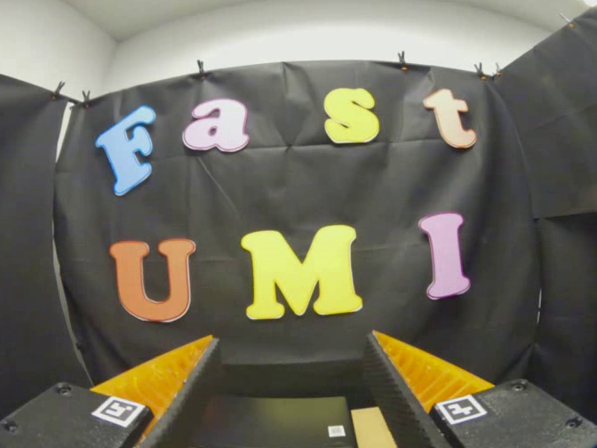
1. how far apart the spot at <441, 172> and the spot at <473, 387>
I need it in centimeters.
94 centimeters.
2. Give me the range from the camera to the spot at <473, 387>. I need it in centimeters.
8 centimeters.
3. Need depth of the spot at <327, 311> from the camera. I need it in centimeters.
81 centimeters.
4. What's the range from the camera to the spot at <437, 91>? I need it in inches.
36 inches.
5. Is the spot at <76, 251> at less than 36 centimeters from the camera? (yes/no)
No.
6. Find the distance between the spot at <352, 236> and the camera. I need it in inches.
34 inches.
